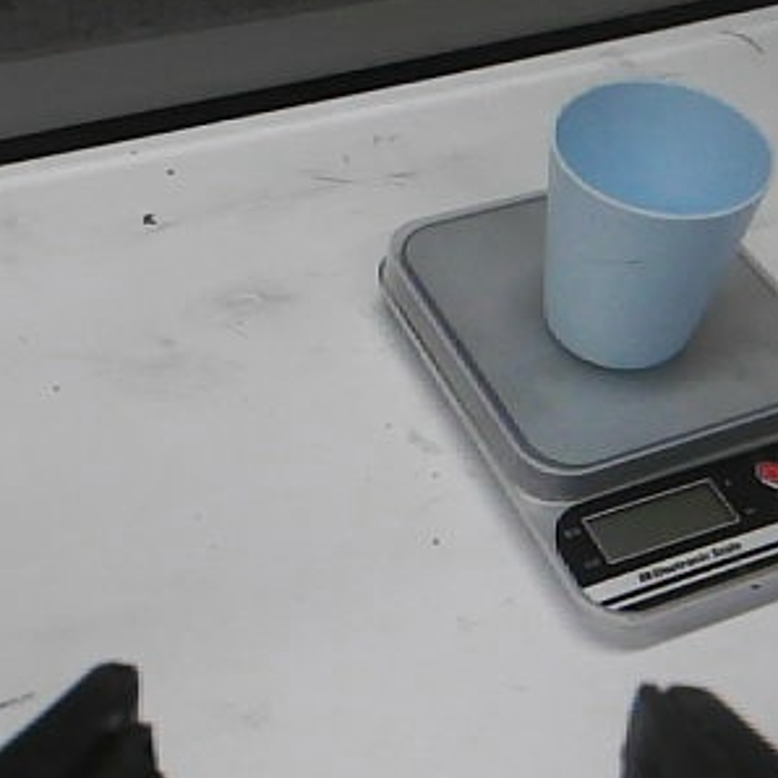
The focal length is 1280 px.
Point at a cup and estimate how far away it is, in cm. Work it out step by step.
Pixel: (656, 163)
Opposite edges: (570, 350), (691, 89)
Apparent size = sqrt((691 - 570)^2 + (350 - 89)^2) = 288 px
Real size ≈ 10.0 cm
Depth = focal length * real size / apparent size = 1280 * 10.0 / 288 = 44.4 cm
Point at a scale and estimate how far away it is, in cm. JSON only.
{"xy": [690, 489], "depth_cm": 46.3}
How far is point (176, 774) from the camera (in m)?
0.40
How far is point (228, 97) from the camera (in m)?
0.63
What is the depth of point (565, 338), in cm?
47.8
